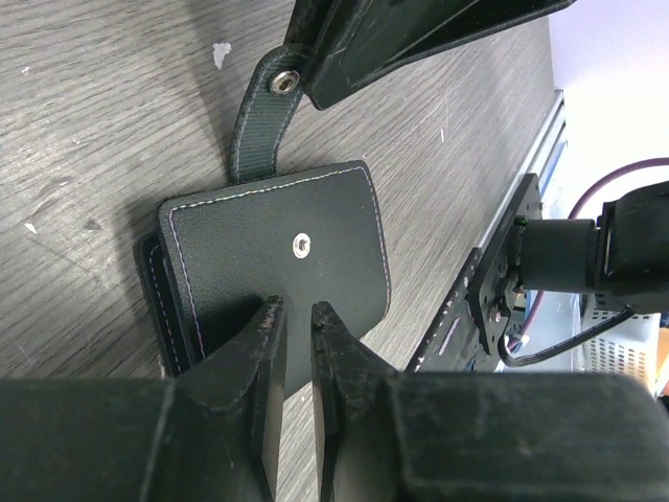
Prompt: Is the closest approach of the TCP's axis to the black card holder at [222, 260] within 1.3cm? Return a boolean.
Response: False

